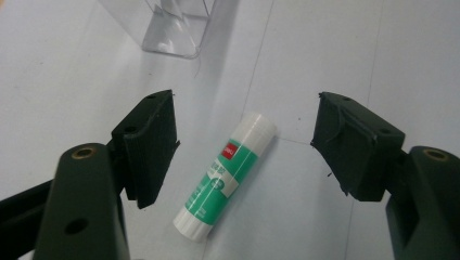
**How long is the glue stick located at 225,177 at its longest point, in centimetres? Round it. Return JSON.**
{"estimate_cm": 10}

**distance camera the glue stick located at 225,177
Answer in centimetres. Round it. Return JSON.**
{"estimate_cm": 16}

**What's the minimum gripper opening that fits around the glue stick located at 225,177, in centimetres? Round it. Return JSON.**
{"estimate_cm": 2}

